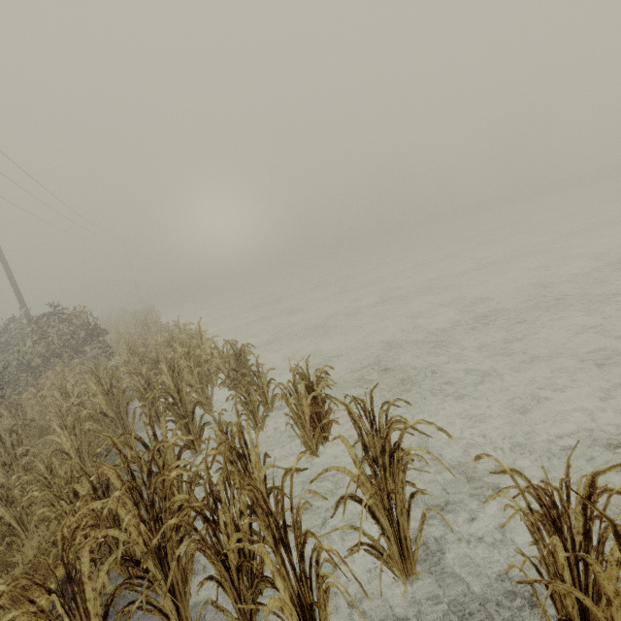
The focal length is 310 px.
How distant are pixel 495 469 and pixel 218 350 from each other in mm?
6217

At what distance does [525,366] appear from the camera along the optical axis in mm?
5777

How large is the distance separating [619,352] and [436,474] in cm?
423

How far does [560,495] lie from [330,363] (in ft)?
22.7

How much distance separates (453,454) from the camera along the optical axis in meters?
4.23

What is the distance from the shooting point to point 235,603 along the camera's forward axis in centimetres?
262

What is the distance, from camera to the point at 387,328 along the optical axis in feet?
32.5

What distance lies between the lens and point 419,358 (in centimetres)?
727

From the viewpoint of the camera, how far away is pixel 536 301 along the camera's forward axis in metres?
8.65

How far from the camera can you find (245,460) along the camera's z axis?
316 cm

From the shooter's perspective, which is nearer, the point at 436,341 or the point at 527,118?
the point at 436,341

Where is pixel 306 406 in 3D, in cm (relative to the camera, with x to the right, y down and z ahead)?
(-6, 142, 460)

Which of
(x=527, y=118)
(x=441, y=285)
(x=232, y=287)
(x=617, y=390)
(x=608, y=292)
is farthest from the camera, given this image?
(x=527, y=118)

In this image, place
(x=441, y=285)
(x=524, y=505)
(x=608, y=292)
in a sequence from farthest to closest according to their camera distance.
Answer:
(x=441, y=285), (x=608, y=292), (x=524, y=505)

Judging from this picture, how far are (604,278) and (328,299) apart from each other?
11245mm

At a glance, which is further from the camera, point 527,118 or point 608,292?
point 527,118

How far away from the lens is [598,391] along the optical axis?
462 centimetres

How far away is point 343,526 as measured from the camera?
2684 millimetres

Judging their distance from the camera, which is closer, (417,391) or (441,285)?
(417,391)

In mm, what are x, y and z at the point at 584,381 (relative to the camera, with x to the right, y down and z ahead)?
(4338, 1129, 4914)
